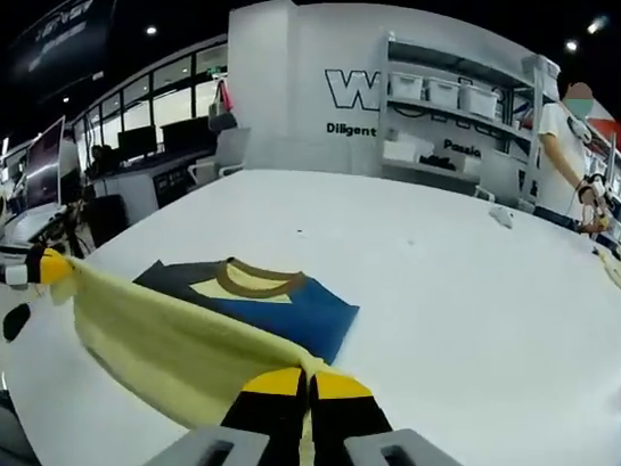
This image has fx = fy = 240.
- I want to know how far point (197, 142) is from the camera. (Unit: cm) Answer in a sentence.
- I'd estimate 284 cm.
- Please verify whether the lens is less than 12 cm from point (496, 321). (yes/no)
- No.
- What's the depth of point (231, 189) in this frame, in cm? Answer in a sentence.
- Point (231, 189) sits about 78 cm away.
- Estimate depth: point (399, 173). (Unit: cm) Tell me briefly.
- Maybe 215 cm.
- Less than 700 cm between the lens and point (133, 86)? (yes/no)
- Yes.
- Estimate, in the real 3D scene, the distance from point (380, 137) to point (133, 86). (Unit: cm) Tell me briefly.
- Approximately 448 cm.
